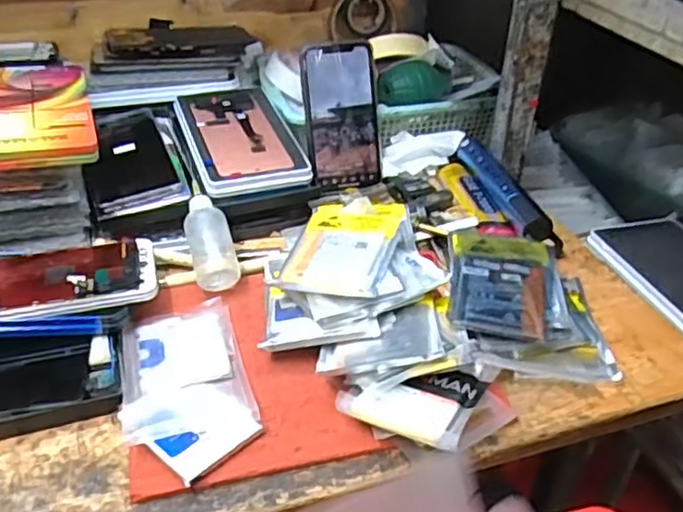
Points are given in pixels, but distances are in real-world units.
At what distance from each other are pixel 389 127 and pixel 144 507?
447mm

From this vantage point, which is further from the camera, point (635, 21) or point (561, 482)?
point (561, 482)

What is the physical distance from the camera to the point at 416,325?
474 mm

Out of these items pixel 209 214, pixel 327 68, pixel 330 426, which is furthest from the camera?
pixel 327 68

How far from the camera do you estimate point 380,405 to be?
42.9cm

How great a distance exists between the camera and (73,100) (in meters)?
0.584

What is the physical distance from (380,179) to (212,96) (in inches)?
7.84

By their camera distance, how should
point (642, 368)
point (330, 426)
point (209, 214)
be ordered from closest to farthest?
1. point (330, 426)
2. point (642, 368)
3. point (209, 214)

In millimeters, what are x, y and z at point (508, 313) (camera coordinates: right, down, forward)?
(123, 42, 490)

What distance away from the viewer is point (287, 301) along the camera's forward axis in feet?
1.710

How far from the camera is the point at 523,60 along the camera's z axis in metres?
0.616

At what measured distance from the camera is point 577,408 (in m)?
0.464

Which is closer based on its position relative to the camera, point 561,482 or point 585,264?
point 585,264

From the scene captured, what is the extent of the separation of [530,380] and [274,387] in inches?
7.26

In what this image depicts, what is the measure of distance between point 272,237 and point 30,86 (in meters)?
0.254

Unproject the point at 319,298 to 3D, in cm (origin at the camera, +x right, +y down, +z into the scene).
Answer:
(-1.6, 3.1, 48.9)

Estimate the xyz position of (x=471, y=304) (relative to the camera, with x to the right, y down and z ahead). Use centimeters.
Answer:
(9.7, 3.6, 49.7)

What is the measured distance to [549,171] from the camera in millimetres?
905

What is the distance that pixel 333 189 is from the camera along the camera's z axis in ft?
2.229

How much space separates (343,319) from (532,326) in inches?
5.39

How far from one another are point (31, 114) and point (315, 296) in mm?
284

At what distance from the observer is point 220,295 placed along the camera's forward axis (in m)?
0.544

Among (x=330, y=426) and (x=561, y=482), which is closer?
(x=330, y=426)
